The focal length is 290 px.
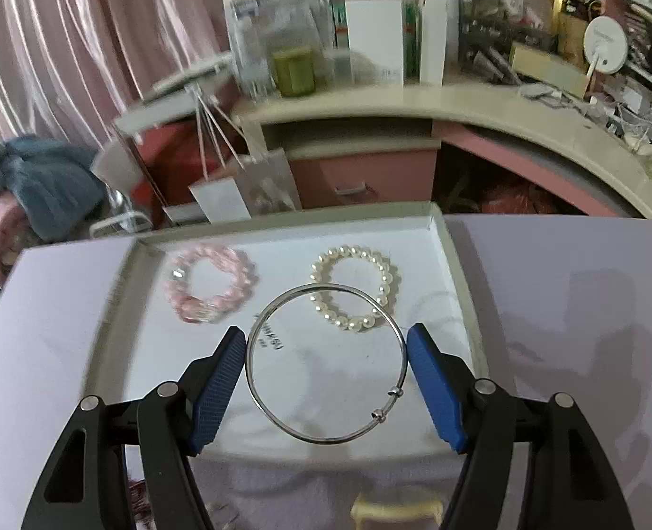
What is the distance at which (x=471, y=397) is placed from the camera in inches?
2.79

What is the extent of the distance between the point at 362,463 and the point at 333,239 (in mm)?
176

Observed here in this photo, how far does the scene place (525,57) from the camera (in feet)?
1.431

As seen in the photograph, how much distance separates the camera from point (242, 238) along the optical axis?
10.20 inches

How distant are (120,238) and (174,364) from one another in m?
0.211

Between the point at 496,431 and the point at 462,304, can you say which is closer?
the point at 496,431

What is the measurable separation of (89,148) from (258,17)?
34.13 inches

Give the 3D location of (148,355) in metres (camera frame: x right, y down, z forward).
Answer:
(-0.150, 0.078, 0.207)

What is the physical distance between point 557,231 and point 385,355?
216 millimetres

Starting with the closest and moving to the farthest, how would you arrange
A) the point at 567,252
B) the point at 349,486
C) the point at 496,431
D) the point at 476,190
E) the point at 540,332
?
the point at 496,431 < the point at 349,486 < the point at 540,332 < the point at 567,252 < the point at 476,190

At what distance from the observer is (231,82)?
1.604 ft

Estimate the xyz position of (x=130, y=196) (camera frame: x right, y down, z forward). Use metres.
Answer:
(-0.528, -0.179, 0.644)

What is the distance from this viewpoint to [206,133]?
1.527ft

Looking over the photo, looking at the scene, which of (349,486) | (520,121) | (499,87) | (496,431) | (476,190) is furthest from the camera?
(476,190)

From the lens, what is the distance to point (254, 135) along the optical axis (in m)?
0.490

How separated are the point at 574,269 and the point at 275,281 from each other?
27.3 cm

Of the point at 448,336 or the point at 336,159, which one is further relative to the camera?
the point at 336,159

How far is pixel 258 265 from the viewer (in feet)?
0.805

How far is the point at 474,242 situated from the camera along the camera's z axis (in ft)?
0.762

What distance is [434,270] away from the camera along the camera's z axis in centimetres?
21.9

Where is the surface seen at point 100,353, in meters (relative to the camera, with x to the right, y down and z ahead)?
(-0.197, 0.079, 0.191)

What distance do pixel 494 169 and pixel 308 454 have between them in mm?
870

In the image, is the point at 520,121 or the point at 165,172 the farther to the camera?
the point at 165,172
